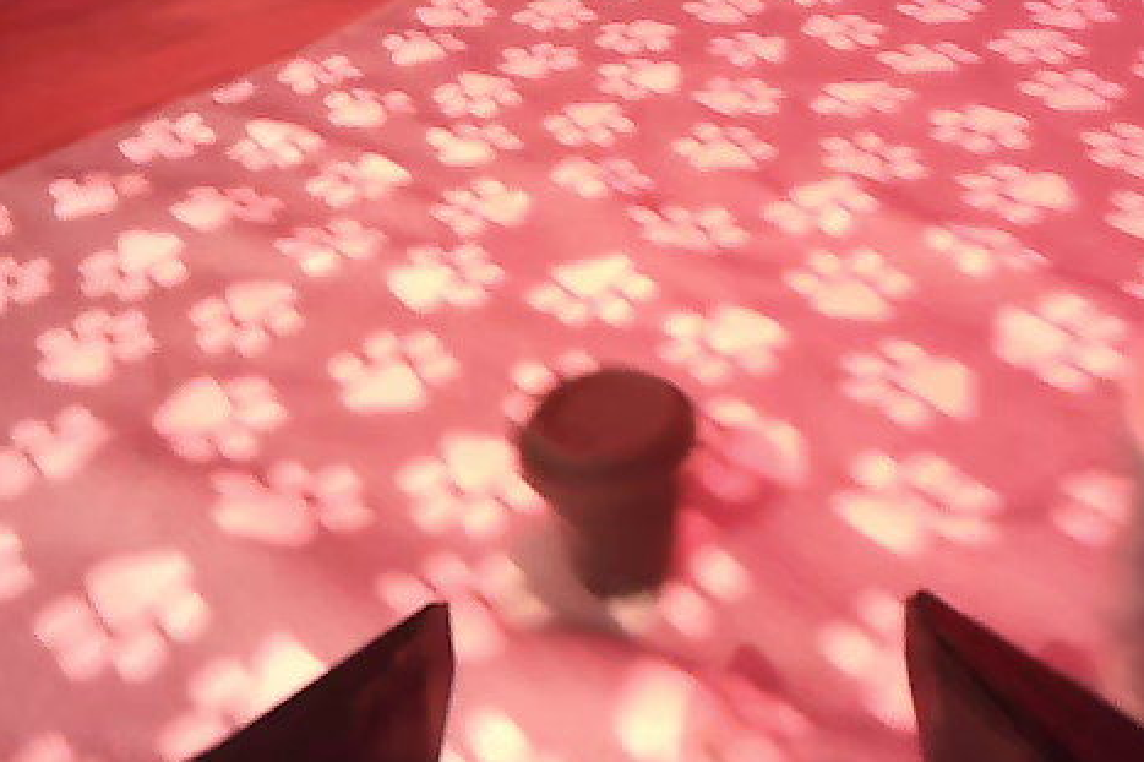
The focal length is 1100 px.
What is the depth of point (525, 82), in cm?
42.8
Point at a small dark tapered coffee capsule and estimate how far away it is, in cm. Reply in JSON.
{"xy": [608, 439], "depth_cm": 20.0}
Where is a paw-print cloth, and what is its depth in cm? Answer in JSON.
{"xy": [848, 121], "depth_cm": 38.4}
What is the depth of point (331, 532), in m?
0.245
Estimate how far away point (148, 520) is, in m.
0.252
